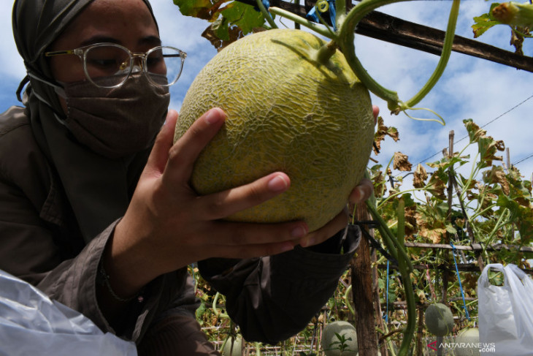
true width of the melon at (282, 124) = 18 centimeters
